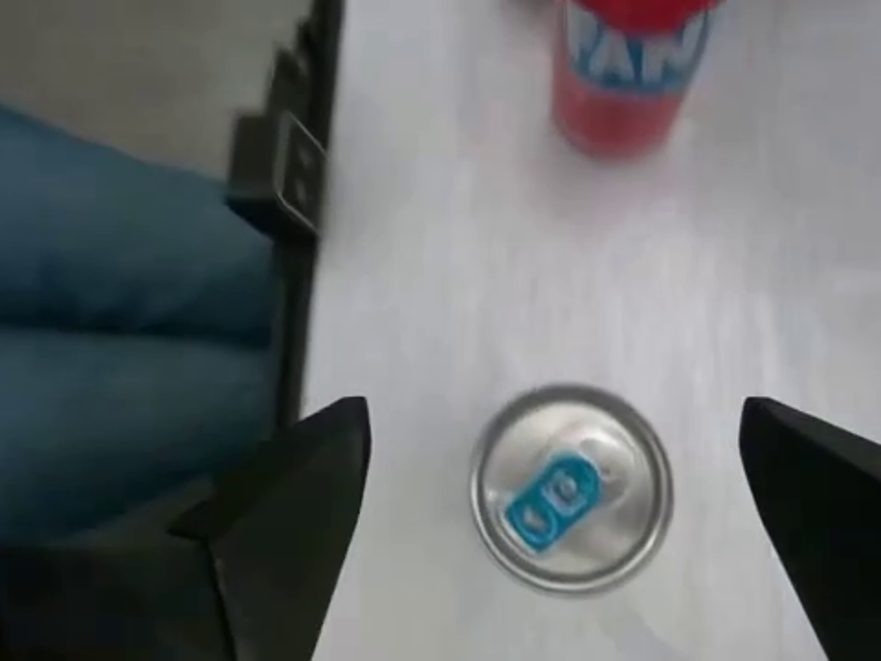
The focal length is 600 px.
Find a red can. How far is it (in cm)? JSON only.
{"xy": [630, 43], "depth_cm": 21.3}
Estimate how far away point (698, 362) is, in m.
0.29
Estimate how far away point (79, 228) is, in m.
0.38
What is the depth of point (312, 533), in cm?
7.9
